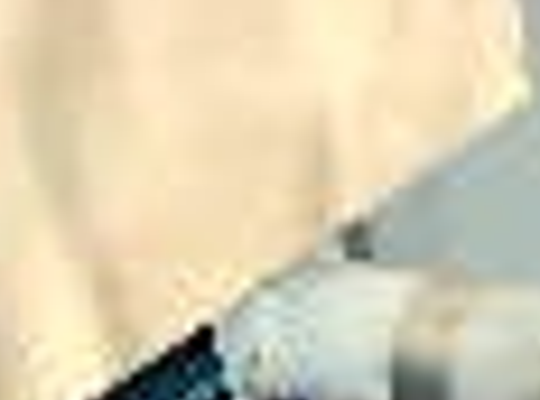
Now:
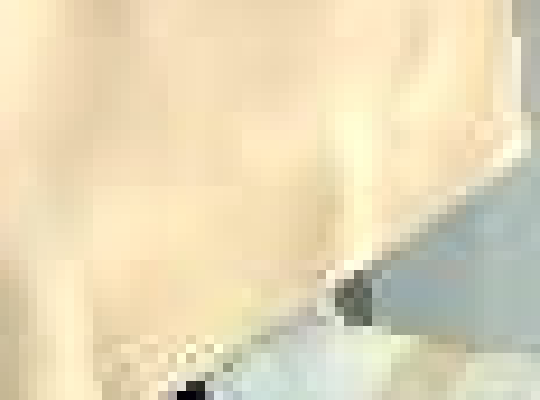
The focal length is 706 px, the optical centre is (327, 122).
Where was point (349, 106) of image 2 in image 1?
[342, 55]
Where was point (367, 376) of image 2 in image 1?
[381, 313]
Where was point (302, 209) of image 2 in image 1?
[299, 159]
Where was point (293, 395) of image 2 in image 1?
[305, 335]
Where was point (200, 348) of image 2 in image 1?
[202, 303]
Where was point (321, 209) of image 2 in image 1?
[318, 159]
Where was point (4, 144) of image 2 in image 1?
out of view
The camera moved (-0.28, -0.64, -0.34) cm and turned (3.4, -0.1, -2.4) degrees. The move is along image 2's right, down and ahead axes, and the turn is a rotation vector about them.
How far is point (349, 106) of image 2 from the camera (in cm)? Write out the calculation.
Same point in image 1: (342, 55)
Lens distortion: small
Corrected for the turn = (342, 55) rotated by (-3.4, 0.1, 2.4) degrees = (345, 98)
Disparity in y = 98 - 106 = -8 px, too small to triangulate
Estimated depth ≈ 49.8 cm
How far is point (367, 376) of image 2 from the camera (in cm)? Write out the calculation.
Same point in image 1: (381, 313)
Lens distortion: too large to triangulate
Estimated depth ≈ 41.7 cm
